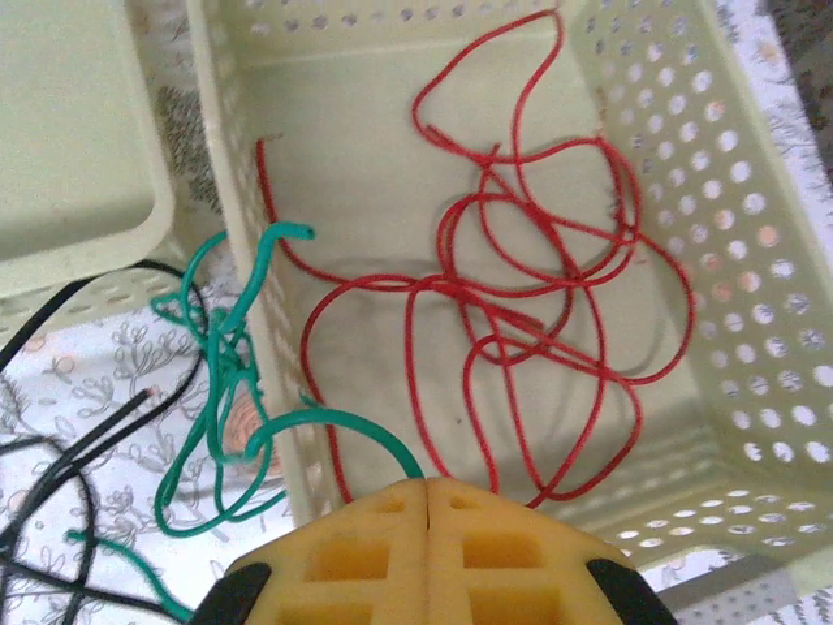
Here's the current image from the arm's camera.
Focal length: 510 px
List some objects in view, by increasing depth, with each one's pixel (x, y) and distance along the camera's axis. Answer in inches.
- black cord: [70, 461], 8.0 in
- beige plastic tray: [86, 188], 9.0 in
- beige plastic basket: [733, 452], 9.5 in
- red rope: [557, 318], 10.0 in

